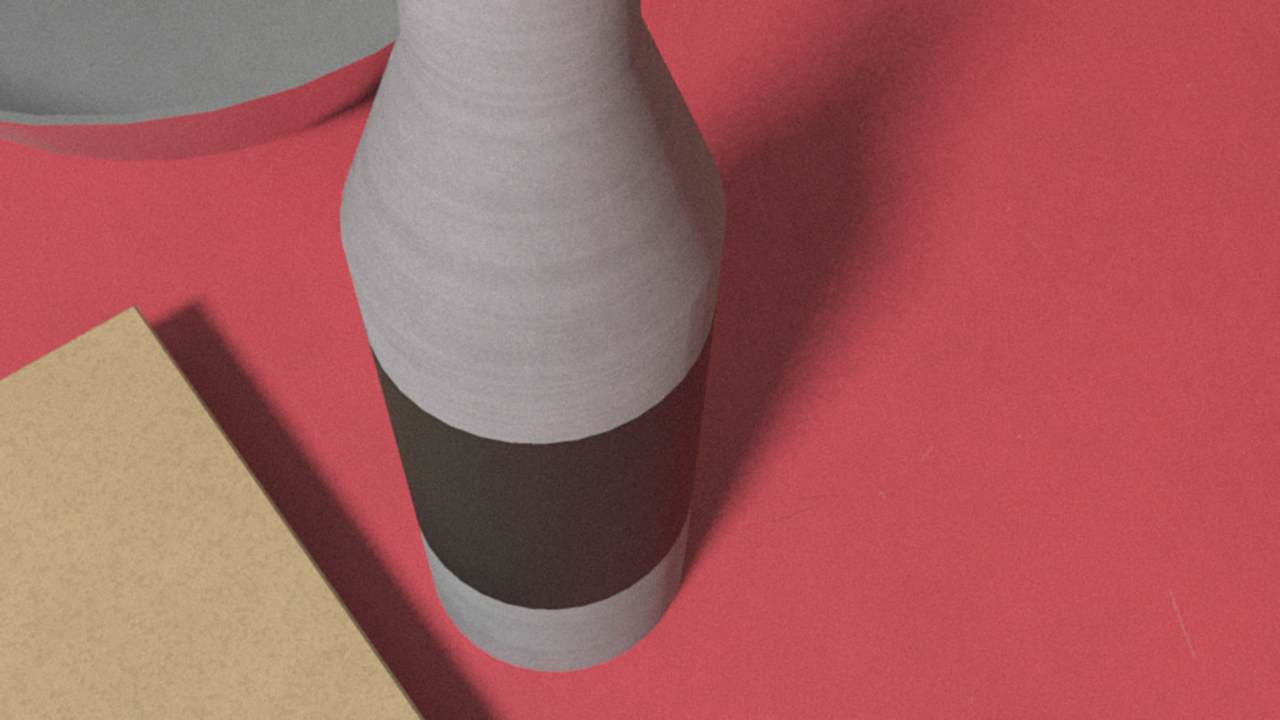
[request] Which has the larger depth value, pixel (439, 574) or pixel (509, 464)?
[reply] Pixel (439, 574).
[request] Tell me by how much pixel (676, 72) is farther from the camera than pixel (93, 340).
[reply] About 7.4 cm.
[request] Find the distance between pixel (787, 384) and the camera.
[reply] About 37.3 cm.
